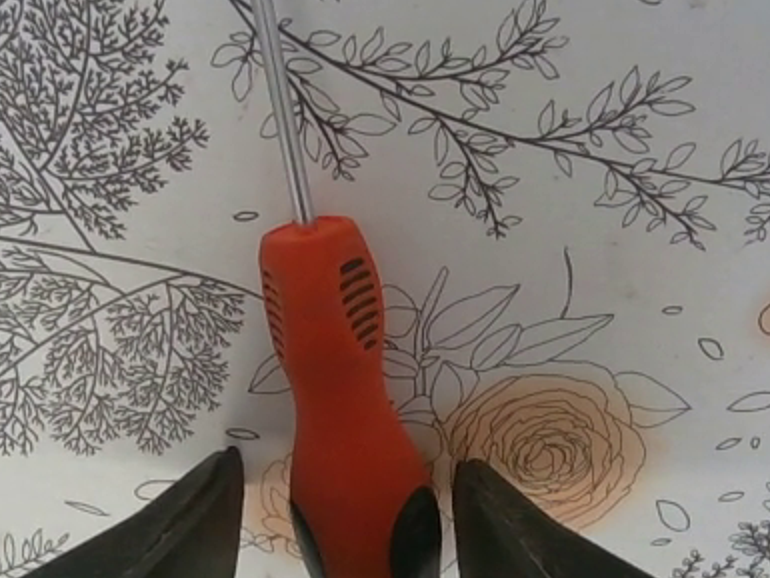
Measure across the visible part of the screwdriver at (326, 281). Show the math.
True size ≈ 1.9 cm
Endpoints: (262, 295), (377, 271)
Size in pixels = √((377 - 262)² + (295 - 271)²) = 117 px
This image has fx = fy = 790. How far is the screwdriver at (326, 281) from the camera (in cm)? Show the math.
Distance from the camera = focal length × true size / size in pixels = 790 × 1.9 / 117 = 12.8 cm
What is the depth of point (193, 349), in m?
0.138
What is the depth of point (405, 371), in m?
0.140
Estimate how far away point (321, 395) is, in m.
0.124
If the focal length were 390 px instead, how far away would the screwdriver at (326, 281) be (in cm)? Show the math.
Distance from the camera = focal length × true size / size in pixels = 390 × 1.9 / 117 = 6.3 cm
